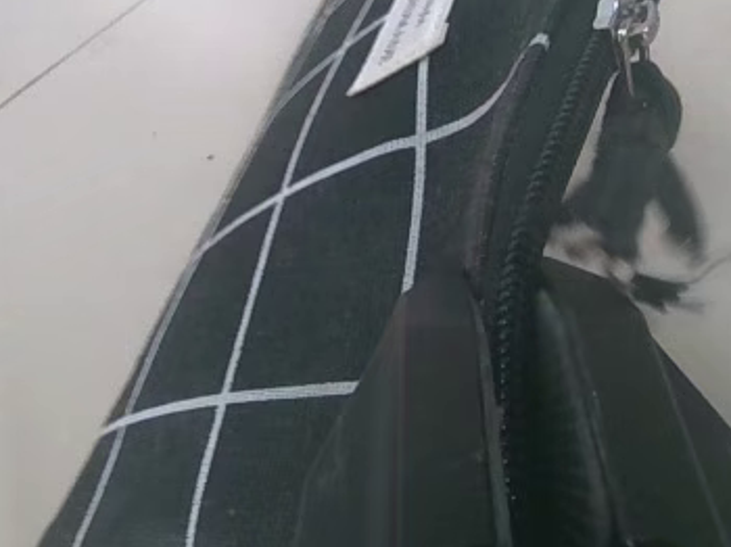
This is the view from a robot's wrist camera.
The range from the camera to point (454, 151) is 12.0 cm.
The real-world distance between point (688, 307) and point (40, 28) is approximately 24.5 cm.
In this image, the depth of point (201, 266) is roughly 18.3 cm.
From the lens, point (688, 307) is about 17.0 cm away.
Depth-wise, of point (38, 120) and point (88, 251), the nearer is point (88, 251).
Point (40, 28) lies at roughly 30.0 cm from the camera.
The camera's distance to point (354, 270) comes out to 12.9 cm.
